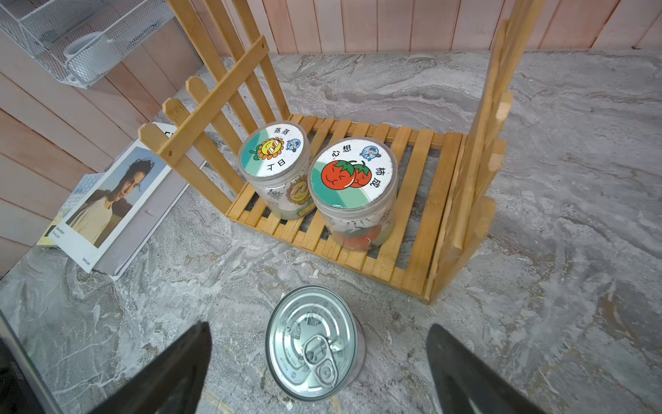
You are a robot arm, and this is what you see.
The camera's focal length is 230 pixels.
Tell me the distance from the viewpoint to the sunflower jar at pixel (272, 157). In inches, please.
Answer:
Approximately 9.9 inches.
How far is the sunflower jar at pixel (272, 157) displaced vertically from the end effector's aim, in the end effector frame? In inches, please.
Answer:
0.7 inches up.
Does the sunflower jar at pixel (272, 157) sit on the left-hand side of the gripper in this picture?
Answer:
Yep.
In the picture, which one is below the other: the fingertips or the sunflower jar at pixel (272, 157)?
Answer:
The fingertips.
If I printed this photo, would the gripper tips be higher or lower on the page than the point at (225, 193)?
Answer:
Lower.
